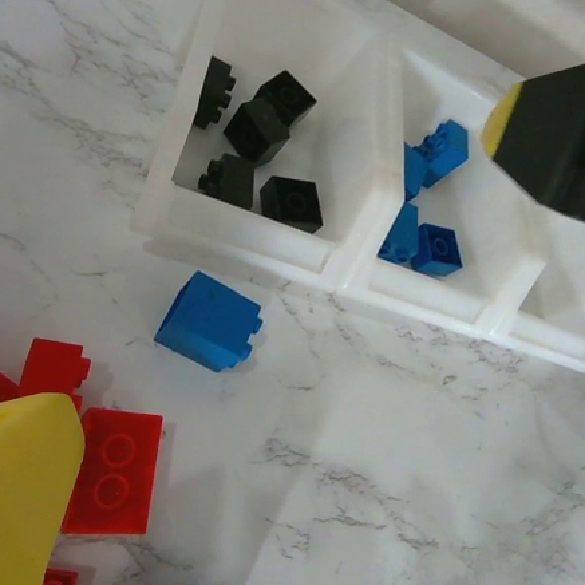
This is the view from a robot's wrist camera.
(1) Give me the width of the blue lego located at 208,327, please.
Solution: 4.0 centimeters.
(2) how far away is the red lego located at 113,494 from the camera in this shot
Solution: 21.3 centimeters.
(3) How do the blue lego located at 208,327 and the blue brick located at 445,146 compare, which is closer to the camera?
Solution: The blue lego.
